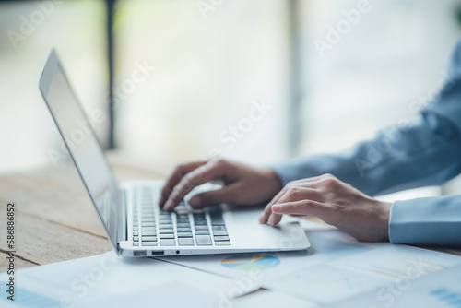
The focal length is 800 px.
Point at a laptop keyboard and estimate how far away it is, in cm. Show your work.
Pixel: (174, 224)
Opposite edges: (133, 215), (228, 235)
Apparent size = sqrt((228 - 133)^2 + (235 - 215)^2) = 97 px
Actual size ≈ 10.8 cm
Depth = focal length * actual size / apparent size = 800 * 10.8 / 97 = 89.1 cm
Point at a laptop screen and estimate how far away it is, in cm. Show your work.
Pixel: (81, 144)
Opposite edges: (48, 59), (116, 249)
Apparent size = sqrt((116 - 48)^2 + (249 - 59)^2) = 202 px
Actual size ≈ 23.5 cm
Depth = focal length * actual size / apparent size = 800 * 23.5 / 202 = 93.1 cm
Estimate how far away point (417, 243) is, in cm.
86.0
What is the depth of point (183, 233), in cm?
86.9
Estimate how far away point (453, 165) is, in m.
1.133
